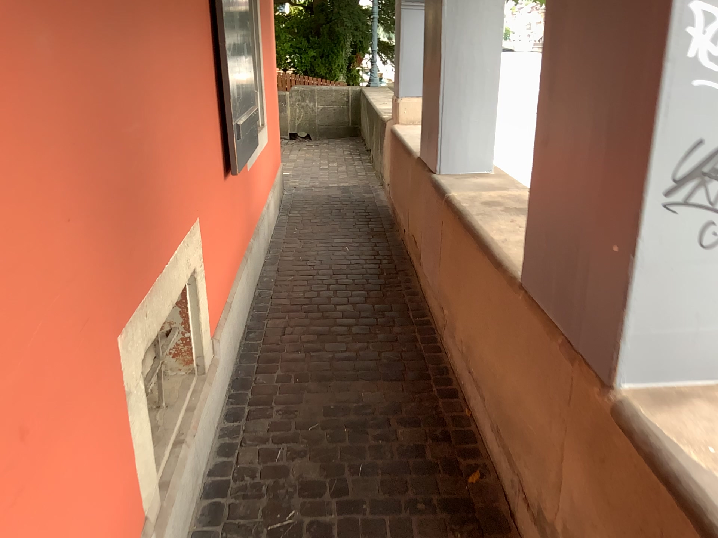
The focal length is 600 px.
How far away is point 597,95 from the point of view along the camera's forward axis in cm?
122

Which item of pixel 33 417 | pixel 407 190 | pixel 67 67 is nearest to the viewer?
pixel 33 417

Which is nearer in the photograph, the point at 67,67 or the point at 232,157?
the point at 67,67

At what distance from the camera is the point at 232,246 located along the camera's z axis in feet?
9.59

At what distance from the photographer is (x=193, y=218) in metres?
2.09

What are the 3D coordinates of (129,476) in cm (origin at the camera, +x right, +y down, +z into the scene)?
(-50, 47, 134)

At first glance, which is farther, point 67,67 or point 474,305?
point 474,305

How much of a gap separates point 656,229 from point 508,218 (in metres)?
1.23

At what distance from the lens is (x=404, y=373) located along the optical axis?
266 centimetres

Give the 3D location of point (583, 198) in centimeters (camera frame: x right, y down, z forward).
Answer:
(50, -15, 130)

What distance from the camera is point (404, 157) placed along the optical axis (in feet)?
14.2

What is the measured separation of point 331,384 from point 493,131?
1656 millimetres

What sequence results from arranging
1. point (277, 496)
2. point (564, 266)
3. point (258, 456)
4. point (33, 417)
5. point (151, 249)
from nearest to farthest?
point (33, 417) → point (564, 266) → point (151, 249) → point (277, 496) → point (258, 456)

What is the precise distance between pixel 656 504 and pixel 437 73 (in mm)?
2556

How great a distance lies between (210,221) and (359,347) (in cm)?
97

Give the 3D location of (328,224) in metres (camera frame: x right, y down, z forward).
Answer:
(-0.20, -0.37, 4.84)

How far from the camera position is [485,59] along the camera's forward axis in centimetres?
305

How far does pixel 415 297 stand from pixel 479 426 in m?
1.29

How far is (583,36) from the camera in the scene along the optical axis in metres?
1.27

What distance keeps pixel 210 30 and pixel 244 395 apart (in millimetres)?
1518

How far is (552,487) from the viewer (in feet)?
5.01

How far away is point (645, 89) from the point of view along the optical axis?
1062 millimetres
